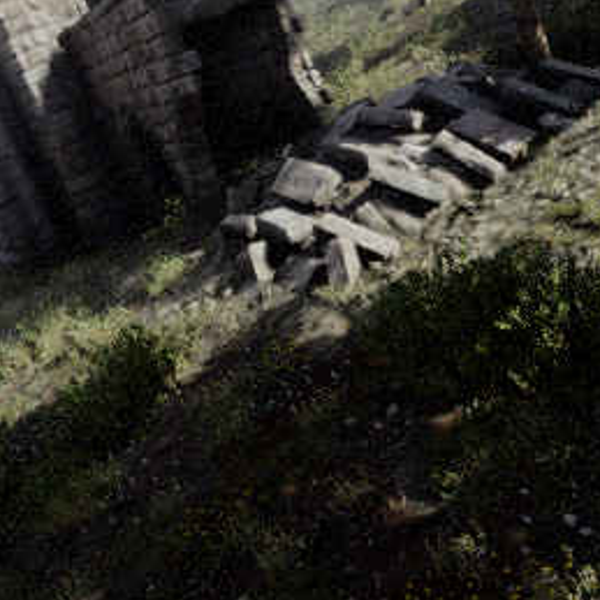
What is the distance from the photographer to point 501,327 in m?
6.33

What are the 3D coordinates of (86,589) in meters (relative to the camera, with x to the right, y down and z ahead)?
(-1.89, 2.47, 6.74)

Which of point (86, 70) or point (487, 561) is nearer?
point (487, 561)

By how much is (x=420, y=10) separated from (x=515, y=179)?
40.9ft

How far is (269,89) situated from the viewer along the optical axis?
668 inches

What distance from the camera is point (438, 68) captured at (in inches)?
619

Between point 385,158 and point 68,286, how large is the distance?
9.02 meters

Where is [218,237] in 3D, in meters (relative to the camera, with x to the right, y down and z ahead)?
(-1.52, -1.20, 13.39)

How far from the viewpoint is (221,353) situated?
9.80 m

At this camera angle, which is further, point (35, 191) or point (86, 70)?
point (35, 191)

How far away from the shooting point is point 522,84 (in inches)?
427

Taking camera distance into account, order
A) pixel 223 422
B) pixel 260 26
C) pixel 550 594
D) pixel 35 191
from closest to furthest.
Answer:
pixel 550 594, pixel 223 422, pixel 260 26, pixel 35 191

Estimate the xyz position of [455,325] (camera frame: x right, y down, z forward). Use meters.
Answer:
(1.36, 0.18, 6.89)

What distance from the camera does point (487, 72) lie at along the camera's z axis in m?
12.4

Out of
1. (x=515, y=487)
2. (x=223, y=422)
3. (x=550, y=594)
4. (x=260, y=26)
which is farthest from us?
(x=260, y=26)

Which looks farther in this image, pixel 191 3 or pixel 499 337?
pixel 191 3

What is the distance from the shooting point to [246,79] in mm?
17561

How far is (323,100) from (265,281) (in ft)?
21.9

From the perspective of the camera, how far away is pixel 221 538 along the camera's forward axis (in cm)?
643

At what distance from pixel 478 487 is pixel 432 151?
6109 mm

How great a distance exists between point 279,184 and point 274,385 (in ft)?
15.3

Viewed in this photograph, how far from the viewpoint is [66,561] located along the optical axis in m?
7.49

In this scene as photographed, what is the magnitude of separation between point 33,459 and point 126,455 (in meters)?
2.04
